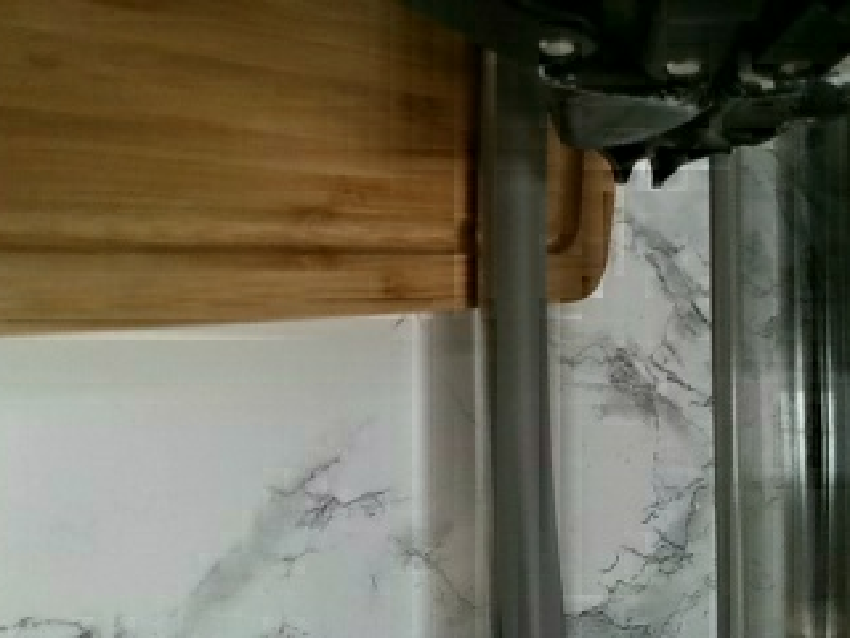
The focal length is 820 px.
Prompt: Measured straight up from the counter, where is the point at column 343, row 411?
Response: 0.0 centimetres.

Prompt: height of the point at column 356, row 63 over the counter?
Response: 2.0 centimetres.

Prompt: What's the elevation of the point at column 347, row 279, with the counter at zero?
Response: 2.0 centimetres.

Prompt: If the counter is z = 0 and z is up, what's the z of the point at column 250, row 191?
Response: 2.0 centimetres.

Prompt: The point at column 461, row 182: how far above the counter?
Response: 1.9 centimetres.

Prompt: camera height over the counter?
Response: 18.2 centimetres.

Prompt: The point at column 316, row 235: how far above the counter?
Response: 2.0 centimetres.

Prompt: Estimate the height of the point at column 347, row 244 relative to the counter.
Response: 2.0 centimetres.

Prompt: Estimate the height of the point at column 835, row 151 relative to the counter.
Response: 2.7 centimetres.

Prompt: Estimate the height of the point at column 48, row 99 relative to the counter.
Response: 2.0 centimetres.

